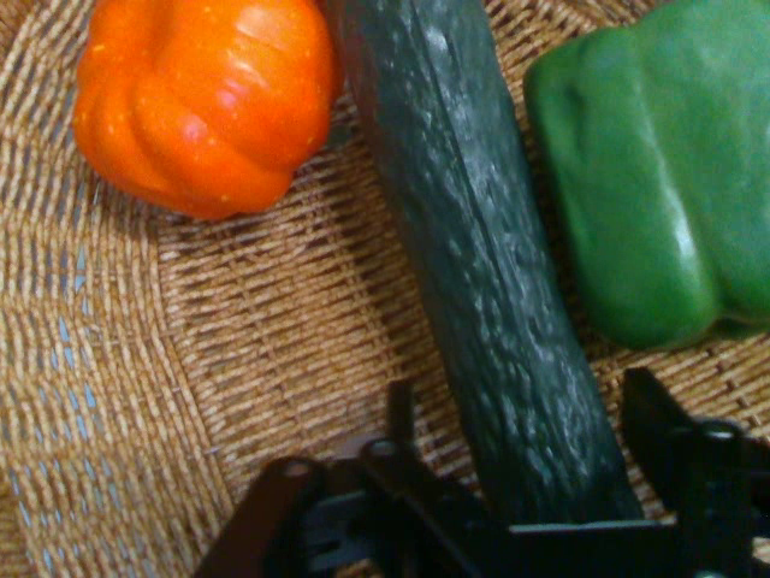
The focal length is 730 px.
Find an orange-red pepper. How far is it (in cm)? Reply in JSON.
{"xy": [199, 96], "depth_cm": 18.5}
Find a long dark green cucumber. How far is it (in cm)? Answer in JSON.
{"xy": [481, 241], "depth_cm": 17.2}
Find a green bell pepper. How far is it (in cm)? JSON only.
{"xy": [656, 180], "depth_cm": 16.5}
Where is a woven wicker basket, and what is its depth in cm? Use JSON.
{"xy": [108, 397], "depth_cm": 22.0}
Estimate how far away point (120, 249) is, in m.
0.238
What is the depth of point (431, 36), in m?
0.172
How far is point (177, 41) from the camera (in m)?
0.186
